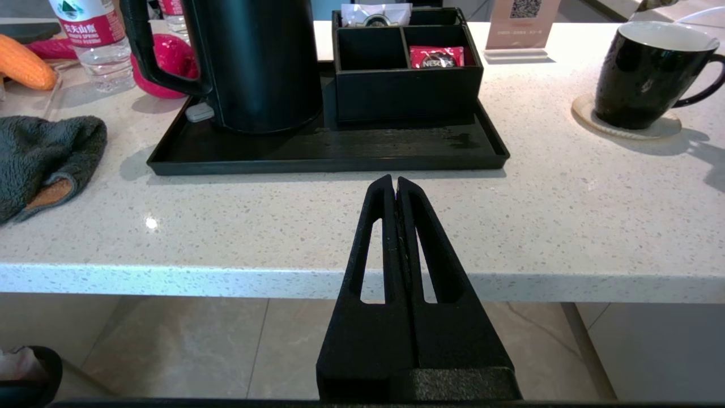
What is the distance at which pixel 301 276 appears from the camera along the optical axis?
0.289m

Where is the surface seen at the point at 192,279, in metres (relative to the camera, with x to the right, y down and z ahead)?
(-0.138, 0.058, 0.294)

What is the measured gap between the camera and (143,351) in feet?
3.675

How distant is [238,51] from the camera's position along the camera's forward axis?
0.353m

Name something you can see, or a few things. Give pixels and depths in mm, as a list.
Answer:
- kettle (260, 63): 364 mm

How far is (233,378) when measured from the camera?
41.94 inches

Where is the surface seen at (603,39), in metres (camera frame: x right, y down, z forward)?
(0.413, -0.289, 0.622)

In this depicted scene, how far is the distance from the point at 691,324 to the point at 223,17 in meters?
0.989

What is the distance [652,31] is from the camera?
16.04 inches

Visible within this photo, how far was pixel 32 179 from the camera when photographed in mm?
336

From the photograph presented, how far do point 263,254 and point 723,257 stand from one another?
0.373m

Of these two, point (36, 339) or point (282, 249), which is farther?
point (36, 339)

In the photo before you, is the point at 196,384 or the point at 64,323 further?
the point at 64,323

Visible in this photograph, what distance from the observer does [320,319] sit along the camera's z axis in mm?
1182

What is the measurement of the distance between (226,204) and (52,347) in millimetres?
1224

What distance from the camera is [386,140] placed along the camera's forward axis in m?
0.408

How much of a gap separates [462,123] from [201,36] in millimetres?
292

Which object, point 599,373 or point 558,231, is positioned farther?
point 599,373
